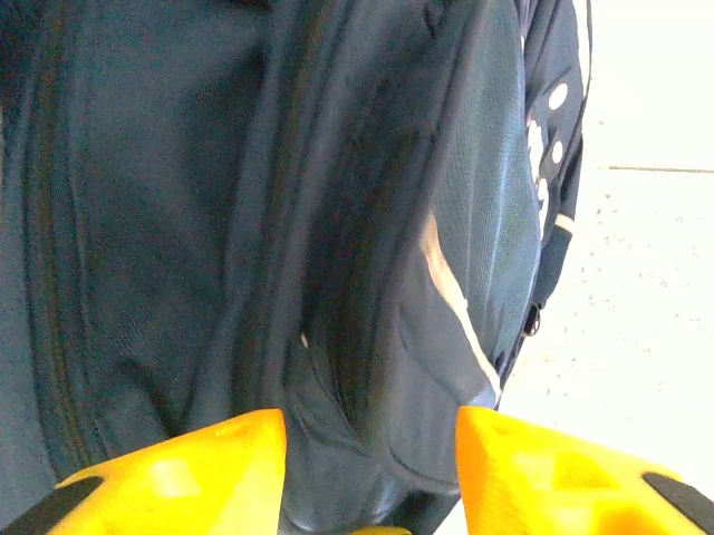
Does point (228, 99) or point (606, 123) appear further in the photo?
point (606, 123)

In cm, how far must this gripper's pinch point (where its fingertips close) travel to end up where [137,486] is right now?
4.6

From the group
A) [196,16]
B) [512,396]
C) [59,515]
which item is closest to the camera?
[59,515]

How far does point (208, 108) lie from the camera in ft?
0.430

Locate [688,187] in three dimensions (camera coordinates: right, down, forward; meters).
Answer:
(0.557, -0.137, 0.739)

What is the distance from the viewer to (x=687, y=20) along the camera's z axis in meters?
0.482

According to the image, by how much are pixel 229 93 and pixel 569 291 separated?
699mm

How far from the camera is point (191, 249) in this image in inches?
5.36

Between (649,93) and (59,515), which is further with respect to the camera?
(649,93)

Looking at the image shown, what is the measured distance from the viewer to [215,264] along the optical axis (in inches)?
5.40

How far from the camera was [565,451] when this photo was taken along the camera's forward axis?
7.0 centimetres

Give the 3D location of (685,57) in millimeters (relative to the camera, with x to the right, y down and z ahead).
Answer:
(394, -258, 529)

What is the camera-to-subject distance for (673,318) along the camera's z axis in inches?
27.20

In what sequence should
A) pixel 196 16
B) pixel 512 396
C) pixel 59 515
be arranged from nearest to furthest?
1. pixel 59 515
2. pixel 196 16
3. pixel 512 396

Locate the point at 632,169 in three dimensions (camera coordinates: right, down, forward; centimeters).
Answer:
(49.4, -18.0, 79.5)

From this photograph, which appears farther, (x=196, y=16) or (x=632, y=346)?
(x=632, y=346)

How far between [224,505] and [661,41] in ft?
2.187

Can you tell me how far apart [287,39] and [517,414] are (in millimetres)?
596

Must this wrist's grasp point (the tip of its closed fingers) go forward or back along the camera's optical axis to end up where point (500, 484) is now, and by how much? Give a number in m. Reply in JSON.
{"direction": "back", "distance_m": 0.029}

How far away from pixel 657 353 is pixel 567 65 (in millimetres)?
593

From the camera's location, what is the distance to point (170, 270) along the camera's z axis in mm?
137

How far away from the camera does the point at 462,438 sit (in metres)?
0.086

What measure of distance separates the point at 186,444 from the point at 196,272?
7.3 centimetres

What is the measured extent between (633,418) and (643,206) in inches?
14.34

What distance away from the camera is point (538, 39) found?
23.7cm

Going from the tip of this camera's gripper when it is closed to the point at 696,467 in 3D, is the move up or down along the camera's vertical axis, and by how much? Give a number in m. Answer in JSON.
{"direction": "down", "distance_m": 0.251}

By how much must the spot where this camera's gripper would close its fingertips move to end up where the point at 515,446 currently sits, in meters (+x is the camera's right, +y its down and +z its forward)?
(0.024, -0.006, -0.022)
